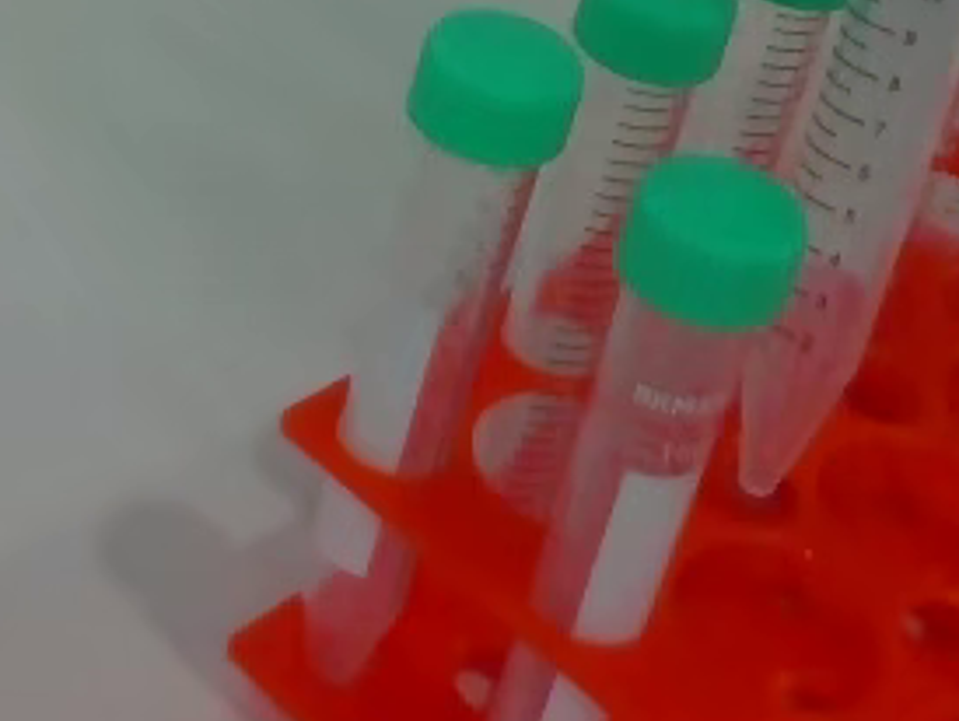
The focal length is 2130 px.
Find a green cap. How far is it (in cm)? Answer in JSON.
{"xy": [719, 236], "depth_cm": 23.7}
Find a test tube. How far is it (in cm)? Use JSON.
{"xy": [495, 96], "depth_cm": 25.4}
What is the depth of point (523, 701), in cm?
27.8
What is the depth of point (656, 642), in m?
0.270
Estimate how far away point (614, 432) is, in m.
0.255
